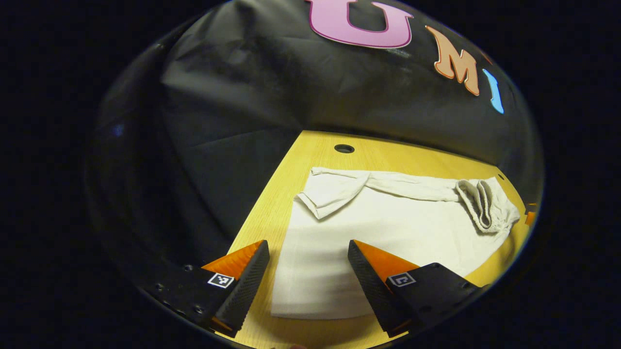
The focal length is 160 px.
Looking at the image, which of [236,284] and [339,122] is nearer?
[236,284]

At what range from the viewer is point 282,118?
43.6cm

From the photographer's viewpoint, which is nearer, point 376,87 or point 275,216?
point 275,216

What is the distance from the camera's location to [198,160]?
1.385 feet

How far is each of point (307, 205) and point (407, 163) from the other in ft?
0.98

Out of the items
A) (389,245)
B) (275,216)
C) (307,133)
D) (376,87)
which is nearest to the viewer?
(389,245)

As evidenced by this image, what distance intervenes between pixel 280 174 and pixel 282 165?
0.04 meters

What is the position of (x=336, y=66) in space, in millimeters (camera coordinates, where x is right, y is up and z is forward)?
(69, 330, 300)

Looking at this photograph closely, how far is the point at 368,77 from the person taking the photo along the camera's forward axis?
312 mm

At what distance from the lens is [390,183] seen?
0.869 ft

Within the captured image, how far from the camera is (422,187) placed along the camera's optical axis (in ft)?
0.83

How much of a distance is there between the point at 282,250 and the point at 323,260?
4.7 cm

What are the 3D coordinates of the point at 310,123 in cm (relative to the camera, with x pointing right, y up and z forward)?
(0.1, 19.3, 46.2)

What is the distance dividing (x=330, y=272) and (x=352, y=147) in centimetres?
35.4

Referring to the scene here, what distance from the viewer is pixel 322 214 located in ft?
0.65

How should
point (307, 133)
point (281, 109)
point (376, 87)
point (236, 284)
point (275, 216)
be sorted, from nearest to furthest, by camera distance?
point (236, 284) → point (275, 216) → point (376, 87) → point (281, 109) → point (307, 133)

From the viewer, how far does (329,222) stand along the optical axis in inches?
7.54

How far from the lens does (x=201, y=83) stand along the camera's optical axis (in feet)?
0.90

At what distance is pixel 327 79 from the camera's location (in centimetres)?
33.5

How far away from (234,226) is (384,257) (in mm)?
586

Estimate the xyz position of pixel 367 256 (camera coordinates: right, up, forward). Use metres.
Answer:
(0.047, -0.074, 0.106)

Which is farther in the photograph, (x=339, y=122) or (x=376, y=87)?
(x=339, y=122)

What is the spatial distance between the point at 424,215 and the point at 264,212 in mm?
249
